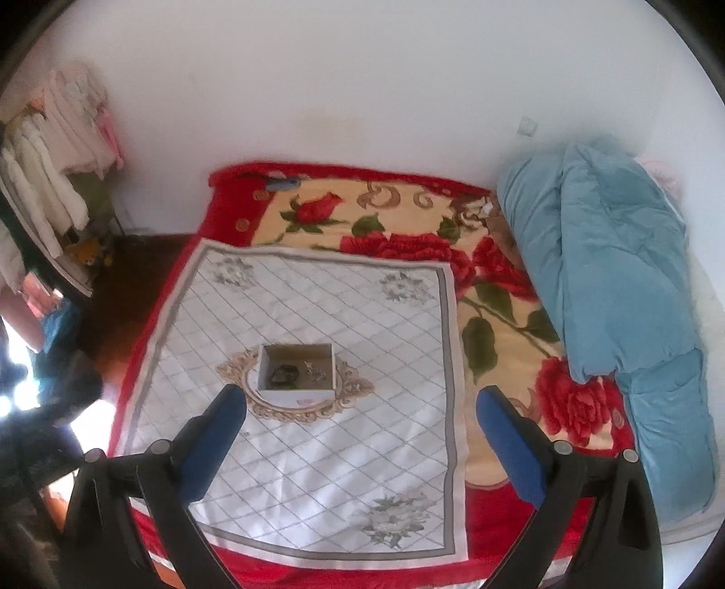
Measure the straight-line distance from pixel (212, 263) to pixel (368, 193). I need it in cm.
I'd say 68.4 cm.

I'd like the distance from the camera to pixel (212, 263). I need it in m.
That's 0.833 m.

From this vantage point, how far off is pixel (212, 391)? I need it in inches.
24.4 in or so.

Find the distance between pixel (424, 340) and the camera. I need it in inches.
29.3 in from the camera.

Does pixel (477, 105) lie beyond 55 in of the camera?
no

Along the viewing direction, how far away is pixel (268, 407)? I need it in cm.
61.7 cm.

